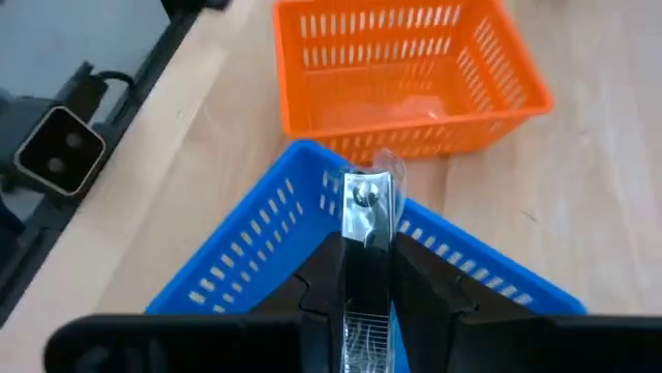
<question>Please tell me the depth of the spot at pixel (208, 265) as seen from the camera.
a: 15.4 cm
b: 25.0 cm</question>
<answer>a</answer>
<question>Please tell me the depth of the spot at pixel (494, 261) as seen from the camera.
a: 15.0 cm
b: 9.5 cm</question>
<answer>a</answer>
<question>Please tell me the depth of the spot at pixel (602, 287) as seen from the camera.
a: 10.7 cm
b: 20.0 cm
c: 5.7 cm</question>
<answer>b</answer>
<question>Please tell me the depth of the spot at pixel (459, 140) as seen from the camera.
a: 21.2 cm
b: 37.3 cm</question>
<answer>a</answer>
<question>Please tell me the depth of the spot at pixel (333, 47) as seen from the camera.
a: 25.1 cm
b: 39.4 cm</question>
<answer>a</answer>
